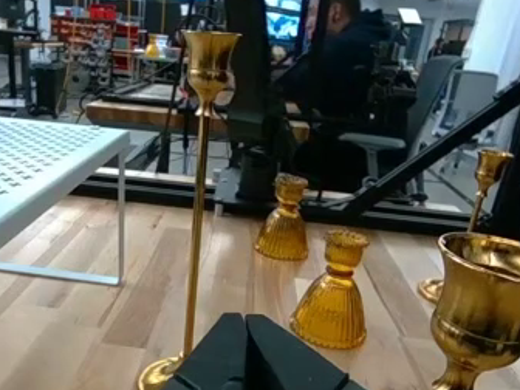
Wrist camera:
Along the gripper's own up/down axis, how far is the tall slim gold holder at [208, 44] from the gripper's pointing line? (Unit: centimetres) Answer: 7.2 cm up
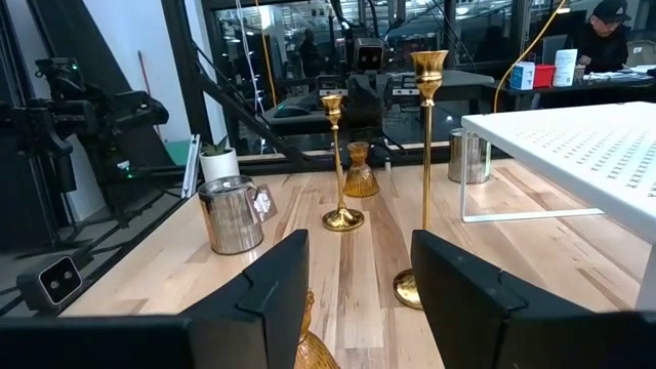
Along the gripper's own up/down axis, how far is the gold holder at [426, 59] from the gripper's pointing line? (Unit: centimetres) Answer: 5.6 cm up
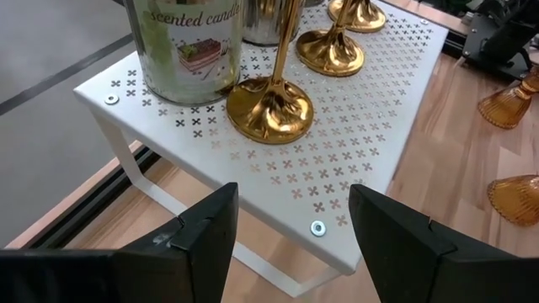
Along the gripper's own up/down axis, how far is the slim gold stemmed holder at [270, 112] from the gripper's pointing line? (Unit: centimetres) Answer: 1.6 cm up
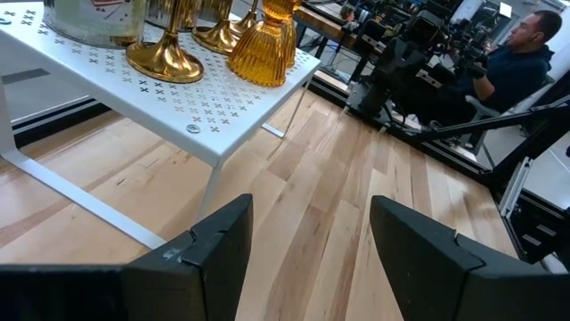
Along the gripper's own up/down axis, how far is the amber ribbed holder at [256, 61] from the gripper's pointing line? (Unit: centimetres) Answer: 5.2 cm up
